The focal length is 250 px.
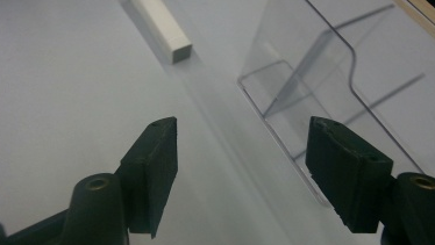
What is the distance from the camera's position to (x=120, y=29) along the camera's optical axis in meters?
0.223

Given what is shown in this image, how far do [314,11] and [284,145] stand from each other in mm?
165

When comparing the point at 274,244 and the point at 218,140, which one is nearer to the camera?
the point at 274,244

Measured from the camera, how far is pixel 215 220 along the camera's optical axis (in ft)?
0.553

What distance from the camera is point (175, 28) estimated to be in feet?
0.678

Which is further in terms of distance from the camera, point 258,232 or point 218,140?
point 218,140

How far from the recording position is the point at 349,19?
27.8 cm

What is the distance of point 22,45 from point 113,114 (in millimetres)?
97

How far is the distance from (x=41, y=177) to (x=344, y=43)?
0.937ft

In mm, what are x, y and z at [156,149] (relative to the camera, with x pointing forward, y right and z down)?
(76, -18, 8)

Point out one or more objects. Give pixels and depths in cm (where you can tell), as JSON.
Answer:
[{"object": "stick", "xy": [160, 19], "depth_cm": 20.7}, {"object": "box wall", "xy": [299, 56]}]

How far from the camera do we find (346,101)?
0.742 ft

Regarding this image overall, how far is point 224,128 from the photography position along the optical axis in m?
0.197

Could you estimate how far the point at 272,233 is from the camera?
17.0 centimetres

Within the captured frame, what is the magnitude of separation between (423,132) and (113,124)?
0.265m

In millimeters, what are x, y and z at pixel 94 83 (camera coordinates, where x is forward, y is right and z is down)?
(197, -96, -30)

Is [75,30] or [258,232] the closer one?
[258,232]

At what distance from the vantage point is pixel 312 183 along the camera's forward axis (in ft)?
0.621
